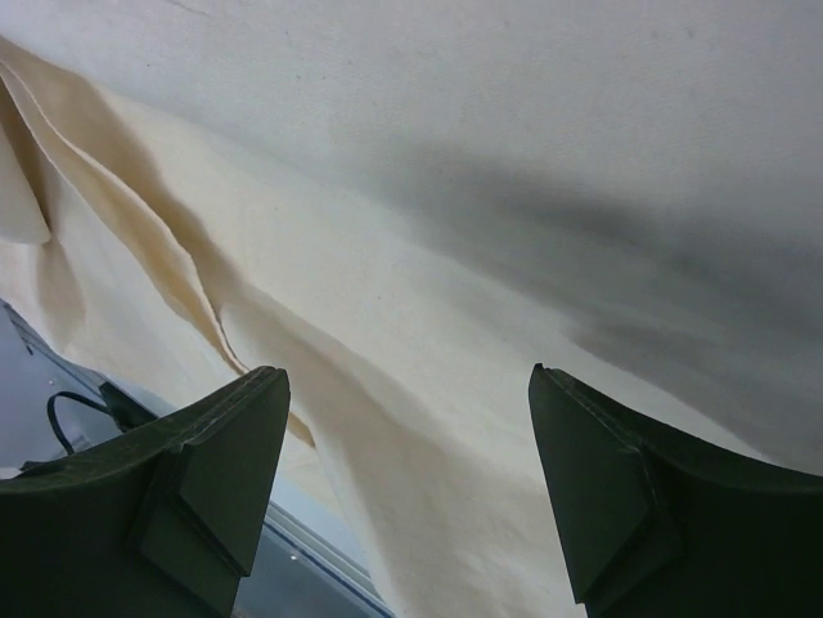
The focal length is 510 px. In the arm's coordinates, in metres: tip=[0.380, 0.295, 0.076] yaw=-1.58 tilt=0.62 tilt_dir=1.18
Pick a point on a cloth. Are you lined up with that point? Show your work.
Cloth: pixel (406, 205)
Going straight down, the gripper lands at: (489, 276)
Gap right in the picture ≈ -0.036 m
Gap up in the picture ≈ 0.020 m
Picture right, in the arm's axes = (cos(yaw), sin(yaw)) = (cos(-1.58), sin(-1.58)) = (-0.009, -1.000)
Picture up, in the arm's axes = (-sin(yaw), cos(yaw)) = (1.000, -0.009)
Move = gap right · picture right + gap up · picture up = -0.036 · (-0.009, -1.000) + 0.020 · (1.000, -0.009) = (0.020, 0.036) m
Target = tip + move = (0.380, 0.295) + (0.020, 0.036) = (0.400, 0.331) m
Distance to move = √(0.020² + 0.036²) = 0.041 m
Lined up (within 0.02 m)? 0.041 ≥ 0.02, so no
